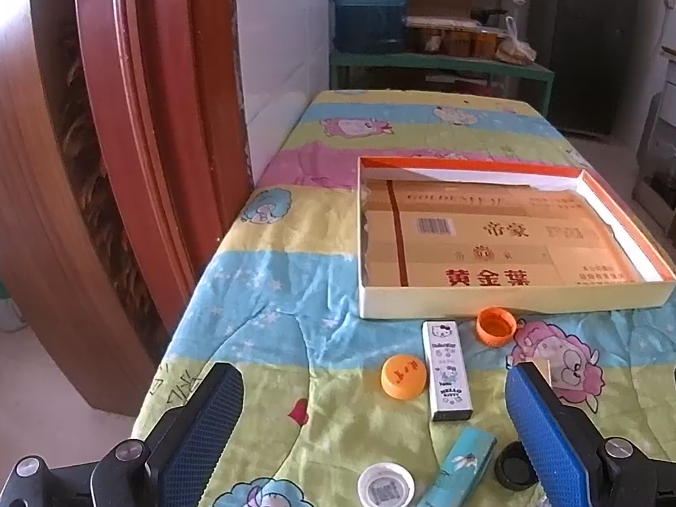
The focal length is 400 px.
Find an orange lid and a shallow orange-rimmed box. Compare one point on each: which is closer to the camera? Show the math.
Orange lid: at (404, 375), depth ~ 24.9 cm
Shallow orange-rimmed box: at (520, 300), depth ~ 29.3 cm
Comparison: 24.9 < 29.3
Closer to the camera: orange lid
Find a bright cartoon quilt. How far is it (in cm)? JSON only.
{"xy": [282, 309], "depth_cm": 30.4}
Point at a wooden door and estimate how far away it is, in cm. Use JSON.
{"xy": [115, 78], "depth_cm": 28.7}
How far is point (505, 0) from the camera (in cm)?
201.0
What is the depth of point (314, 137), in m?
0.593
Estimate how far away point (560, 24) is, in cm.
181.4
